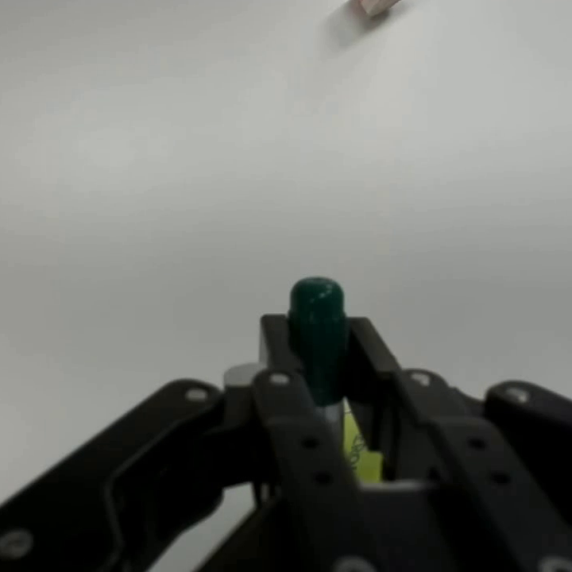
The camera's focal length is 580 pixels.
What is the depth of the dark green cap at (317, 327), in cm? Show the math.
Actual size ~ 3.5 cm
Edge pixels: (313, 277), (325, 405)
Size in pixels = sqrt((325 - 313)**2 + (405 - 277)**2) = 129 px
Distance from the camera = focal length * actual size / size in pixels = 580 * 3.5 / 129 = 15.7 cm
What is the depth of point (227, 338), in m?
0.324
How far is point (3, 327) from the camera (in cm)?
29.8
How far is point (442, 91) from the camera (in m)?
0.379
